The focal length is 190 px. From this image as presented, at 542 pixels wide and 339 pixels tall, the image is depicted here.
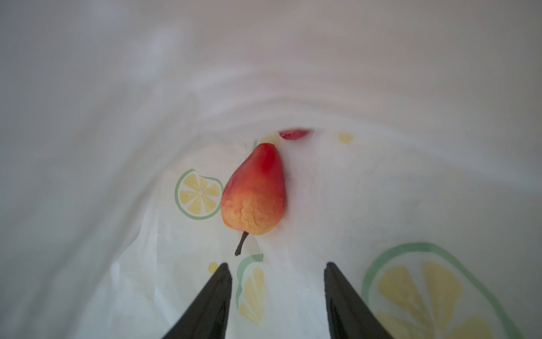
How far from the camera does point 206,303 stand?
0.232ft

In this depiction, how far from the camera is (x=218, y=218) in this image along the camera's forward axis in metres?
0.200

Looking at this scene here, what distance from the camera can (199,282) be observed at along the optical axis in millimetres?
191

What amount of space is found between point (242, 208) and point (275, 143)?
0.062 meters

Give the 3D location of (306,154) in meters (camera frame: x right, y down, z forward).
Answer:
(0.027, -0.010, 0.147)

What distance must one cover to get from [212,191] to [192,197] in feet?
0.103

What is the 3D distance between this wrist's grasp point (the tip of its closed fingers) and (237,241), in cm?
9.3

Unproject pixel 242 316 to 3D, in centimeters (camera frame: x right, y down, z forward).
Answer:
(-2.4, 11.3, 15.4)

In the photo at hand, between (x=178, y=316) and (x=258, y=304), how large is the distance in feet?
0.328

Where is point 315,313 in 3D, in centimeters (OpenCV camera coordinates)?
(2.8, 8.8, 12.2)

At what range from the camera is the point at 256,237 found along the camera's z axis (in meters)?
0.164

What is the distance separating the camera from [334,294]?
0.085 m

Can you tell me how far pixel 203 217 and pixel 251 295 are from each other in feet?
0.307

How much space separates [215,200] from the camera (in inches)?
8.21

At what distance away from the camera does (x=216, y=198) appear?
0.209 meters

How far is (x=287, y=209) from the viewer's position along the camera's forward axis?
0.148 m

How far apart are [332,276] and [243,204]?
0.074 m

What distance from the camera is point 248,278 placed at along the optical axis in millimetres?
158

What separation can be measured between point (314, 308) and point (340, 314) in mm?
55
